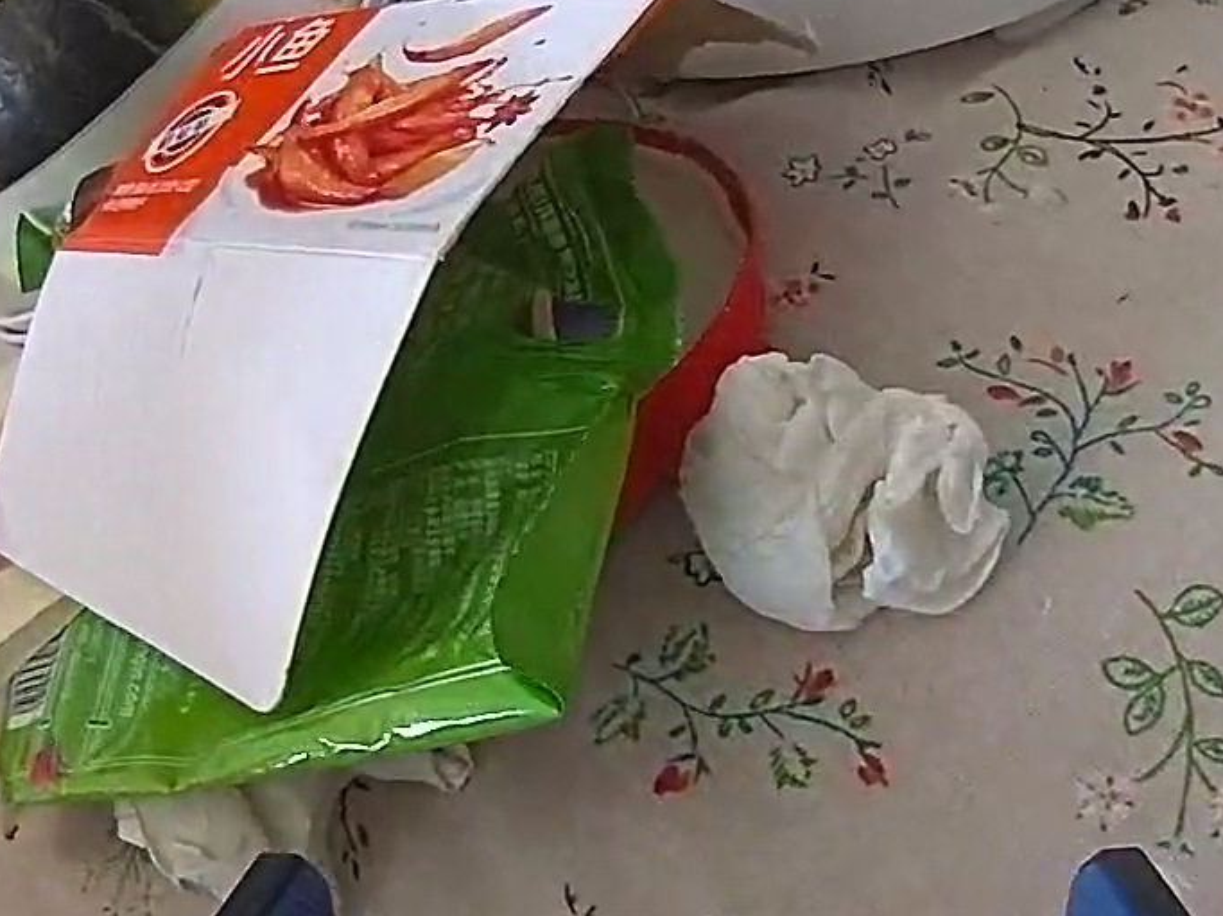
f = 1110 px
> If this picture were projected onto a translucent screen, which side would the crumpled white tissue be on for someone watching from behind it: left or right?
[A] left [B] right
[A] left
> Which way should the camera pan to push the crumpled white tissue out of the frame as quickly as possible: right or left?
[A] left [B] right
[A] left
